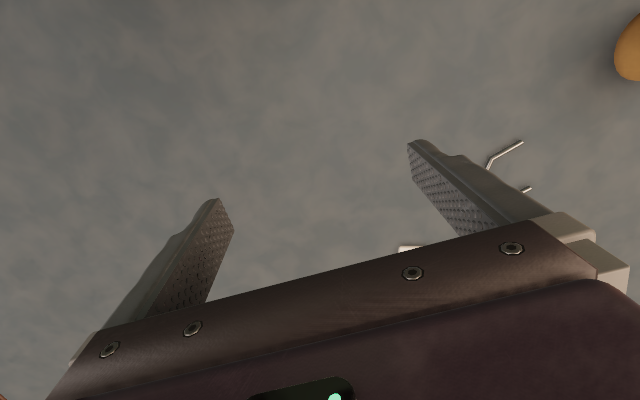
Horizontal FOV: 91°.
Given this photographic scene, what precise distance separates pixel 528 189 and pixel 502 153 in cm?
7.1

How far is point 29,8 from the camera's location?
1.073 ft

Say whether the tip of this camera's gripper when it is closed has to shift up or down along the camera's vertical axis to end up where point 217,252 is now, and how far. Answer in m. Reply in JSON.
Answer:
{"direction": "down", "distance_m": 0.033}

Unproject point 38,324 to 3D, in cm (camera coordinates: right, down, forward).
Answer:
(-46.2, 20.4, 51.9)

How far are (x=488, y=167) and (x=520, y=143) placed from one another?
0.151 feet

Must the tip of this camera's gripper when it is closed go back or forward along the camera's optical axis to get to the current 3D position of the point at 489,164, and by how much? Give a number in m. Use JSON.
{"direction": "forward", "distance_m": 0.226}

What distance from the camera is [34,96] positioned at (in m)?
0.365

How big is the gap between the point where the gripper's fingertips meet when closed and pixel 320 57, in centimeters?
22.9

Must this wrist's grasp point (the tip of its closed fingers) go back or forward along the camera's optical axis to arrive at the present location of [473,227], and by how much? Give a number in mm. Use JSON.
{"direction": "back", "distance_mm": 77}

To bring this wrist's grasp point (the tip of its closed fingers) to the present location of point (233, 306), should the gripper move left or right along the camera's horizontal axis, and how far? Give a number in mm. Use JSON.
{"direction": "left", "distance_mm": 18}

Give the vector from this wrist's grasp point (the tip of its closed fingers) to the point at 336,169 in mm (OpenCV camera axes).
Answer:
(24, -34, 229)

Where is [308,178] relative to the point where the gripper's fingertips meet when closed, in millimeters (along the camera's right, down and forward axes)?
(-13, -22, 234)

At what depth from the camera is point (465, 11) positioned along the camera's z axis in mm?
340

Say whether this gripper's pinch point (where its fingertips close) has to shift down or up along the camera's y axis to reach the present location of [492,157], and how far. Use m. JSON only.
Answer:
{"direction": "up", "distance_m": 0.048}

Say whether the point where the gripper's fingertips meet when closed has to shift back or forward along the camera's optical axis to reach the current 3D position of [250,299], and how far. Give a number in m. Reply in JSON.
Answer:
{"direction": "back", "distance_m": 0.111}

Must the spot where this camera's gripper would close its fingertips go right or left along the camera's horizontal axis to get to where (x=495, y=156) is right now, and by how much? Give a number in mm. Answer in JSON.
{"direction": "right", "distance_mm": 228}

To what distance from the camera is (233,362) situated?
6.0 cm

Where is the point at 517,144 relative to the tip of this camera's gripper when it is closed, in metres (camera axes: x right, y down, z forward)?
(0.252, -0.064, 0.215)

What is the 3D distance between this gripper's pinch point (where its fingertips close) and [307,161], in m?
0.228
